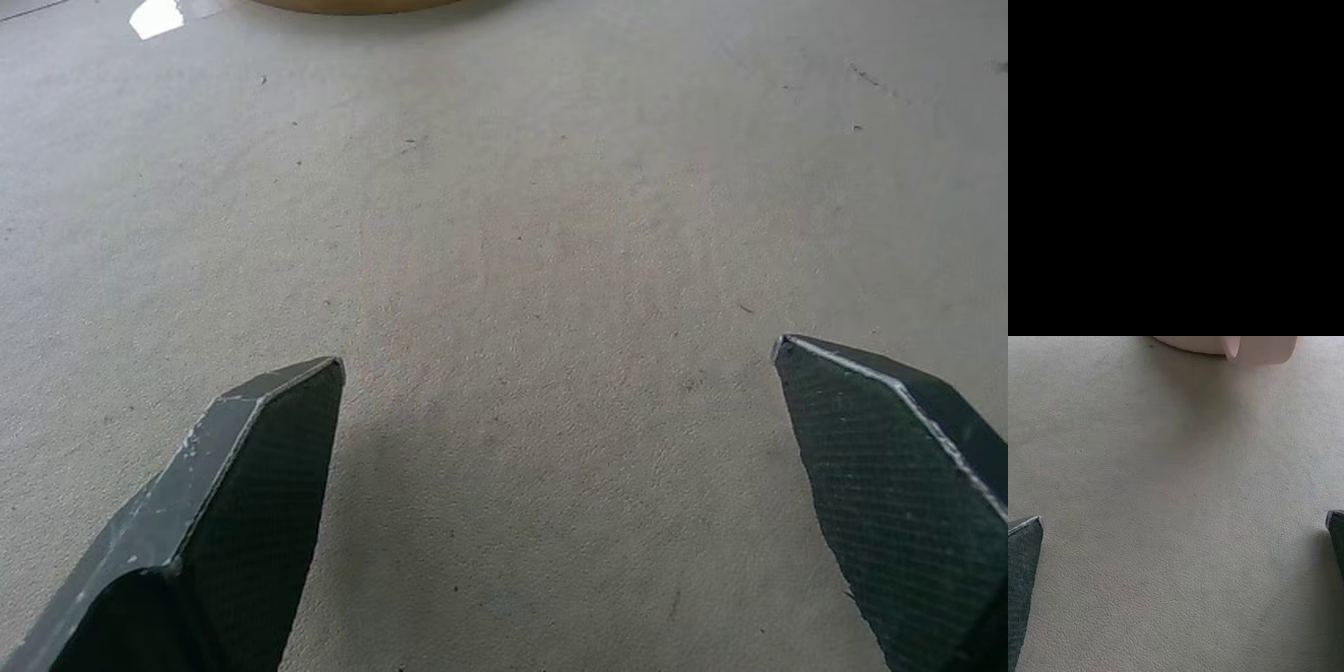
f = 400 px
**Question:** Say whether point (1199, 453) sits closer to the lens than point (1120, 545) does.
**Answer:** no

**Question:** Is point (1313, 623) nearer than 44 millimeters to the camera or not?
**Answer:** no

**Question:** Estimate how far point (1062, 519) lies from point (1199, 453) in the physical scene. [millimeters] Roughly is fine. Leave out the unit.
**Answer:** 46

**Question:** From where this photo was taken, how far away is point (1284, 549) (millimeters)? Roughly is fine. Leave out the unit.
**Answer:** 106

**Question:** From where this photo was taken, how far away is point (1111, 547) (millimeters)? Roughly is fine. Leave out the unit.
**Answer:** 103

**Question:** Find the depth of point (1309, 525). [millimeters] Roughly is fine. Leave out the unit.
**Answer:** 111

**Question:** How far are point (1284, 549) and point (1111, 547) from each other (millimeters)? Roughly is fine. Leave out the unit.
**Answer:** 44

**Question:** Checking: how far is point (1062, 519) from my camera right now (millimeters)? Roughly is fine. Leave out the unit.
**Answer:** 107

